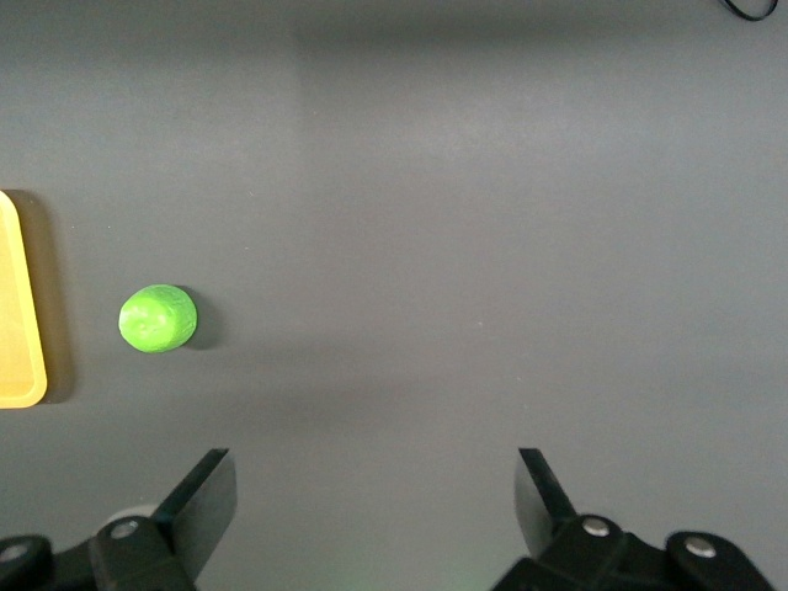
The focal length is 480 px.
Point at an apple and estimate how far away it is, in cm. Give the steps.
Position in the image: (156, 318)
Endpoints: (158, 285), (158, 352)
Span in the image = 352 − 285 = 67 px
True span ≈ 7.8 cm
Distance from the camera = focal length × true span / span in the image = 480 × 7.8 / 67 = 55.9 cm
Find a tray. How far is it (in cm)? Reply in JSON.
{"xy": [19, 369], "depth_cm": 59.4}
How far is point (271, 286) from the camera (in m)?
0.572
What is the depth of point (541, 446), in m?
0.609
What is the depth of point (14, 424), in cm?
60.9
